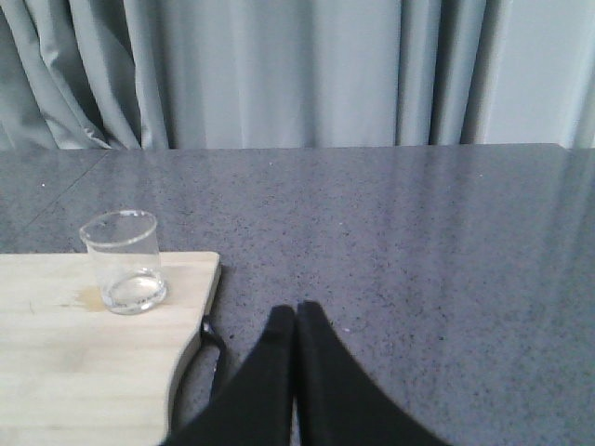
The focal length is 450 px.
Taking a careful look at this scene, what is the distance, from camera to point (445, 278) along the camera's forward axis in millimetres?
386

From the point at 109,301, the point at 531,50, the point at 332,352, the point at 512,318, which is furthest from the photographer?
the point at 531,50

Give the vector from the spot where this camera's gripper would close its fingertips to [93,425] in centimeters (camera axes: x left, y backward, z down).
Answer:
(11.0, -12.4, 7.9)

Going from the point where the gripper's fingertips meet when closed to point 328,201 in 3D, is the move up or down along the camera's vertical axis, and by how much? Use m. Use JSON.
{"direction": "up", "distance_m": 0.046}

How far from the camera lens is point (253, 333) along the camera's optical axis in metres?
0.329

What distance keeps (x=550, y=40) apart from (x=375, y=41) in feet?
0.771

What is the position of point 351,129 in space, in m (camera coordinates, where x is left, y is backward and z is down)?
(-0.077, -0.687, -0.126)

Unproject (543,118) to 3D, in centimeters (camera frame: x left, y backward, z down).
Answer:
(-35.2, -66.8, -13.8)

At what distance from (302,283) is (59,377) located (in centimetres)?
18.5

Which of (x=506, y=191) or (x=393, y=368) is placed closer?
(x=393, y=368)

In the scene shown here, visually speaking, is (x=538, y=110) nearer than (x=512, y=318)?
No

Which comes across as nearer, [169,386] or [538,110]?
[169,386]

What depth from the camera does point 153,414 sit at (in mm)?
247

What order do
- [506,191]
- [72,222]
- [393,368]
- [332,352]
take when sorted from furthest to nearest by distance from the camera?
[506,191], [72,222], [393,368], [332,352]

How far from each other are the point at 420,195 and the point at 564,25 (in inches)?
12.50

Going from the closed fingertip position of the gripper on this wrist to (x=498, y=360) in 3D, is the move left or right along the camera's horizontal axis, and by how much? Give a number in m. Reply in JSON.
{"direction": "right", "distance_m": 0.130}

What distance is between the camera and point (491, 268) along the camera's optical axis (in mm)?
397

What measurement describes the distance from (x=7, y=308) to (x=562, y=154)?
673mm

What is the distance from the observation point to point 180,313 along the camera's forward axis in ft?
1.057

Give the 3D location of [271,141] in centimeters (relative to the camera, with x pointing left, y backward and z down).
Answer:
(4.5, -69.6, -11.0)

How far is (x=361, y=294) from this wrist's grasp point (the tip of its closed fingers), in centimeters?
25.7

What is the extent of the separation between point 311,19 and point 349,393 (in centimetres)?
61.7

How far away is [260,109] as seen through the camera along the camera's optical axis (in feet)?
2.198

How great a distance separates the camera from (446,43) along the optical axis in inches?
25.01

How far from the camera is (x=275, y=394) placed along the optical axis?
7.5 centimetres

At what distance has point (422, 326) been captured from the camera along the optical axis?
332mm

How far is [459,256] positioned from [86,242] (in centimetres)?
30.7
